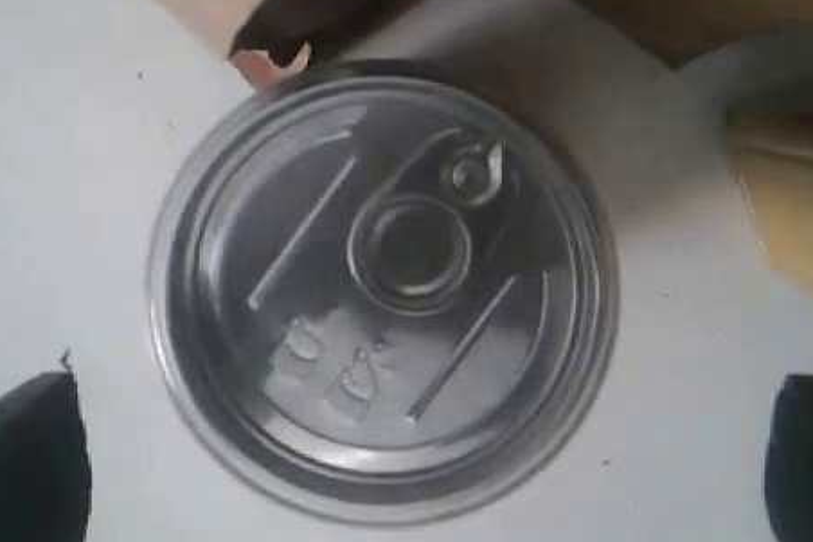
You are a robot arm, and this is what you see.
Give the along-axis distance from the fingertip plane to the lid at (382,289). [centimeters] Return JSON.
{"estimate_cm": 3}
